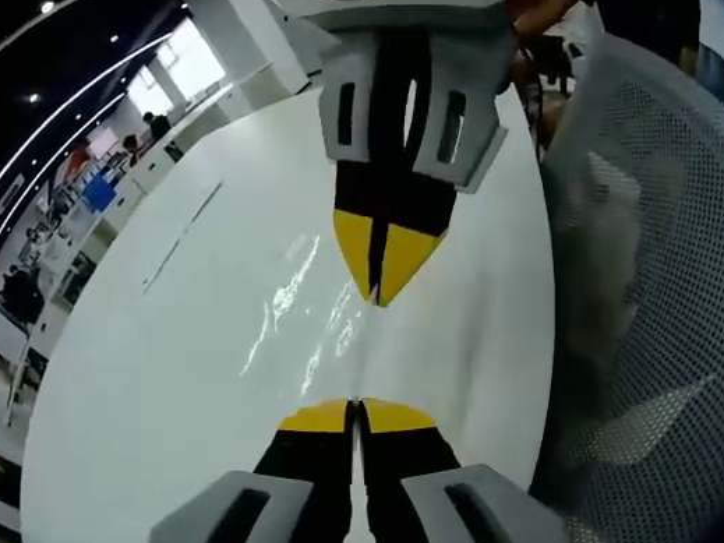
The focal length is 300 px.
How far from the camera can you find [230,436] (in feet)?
0.703

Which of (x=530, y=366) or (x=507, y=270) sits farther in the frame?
(x=507, y=270)

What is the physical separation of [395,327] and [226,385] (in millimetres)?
172

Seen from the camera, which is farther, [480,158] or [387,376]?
[387,376]

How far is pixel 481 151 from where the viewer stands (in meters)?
0.098

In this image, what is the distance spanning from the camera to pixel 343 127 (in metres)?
0.121

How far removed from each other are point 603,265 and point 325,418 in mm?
209

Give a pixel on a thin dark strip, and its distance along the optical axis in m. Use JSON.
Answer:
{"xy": [195, 215], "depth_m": 0.531}

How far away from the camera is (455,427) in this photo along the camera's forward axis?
0.167 metres

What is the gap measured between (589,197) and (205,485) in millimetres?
418

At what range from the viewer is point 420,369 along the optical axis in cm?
20.1

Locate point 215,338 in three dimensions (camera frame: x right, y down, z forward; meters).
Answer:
(-0.162, 0.076, 0.294)

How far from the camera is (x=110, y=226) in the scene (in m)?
1.603

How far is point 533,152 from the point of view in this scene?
0.285 m

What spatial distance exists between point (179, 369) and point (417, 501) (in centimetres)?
33.4

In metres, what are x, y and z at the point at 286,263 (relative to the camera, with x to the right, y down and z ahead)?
(-0.084, -0.009, 0.324)

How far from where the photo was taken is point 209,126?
2.424 meters

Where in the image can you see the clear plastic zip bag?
(307,310)

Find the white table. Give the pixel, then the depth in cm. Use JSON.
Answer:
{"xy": [161, 359], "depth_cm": 30.9}

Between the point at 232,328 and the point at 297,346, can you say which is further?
the point at 232,328
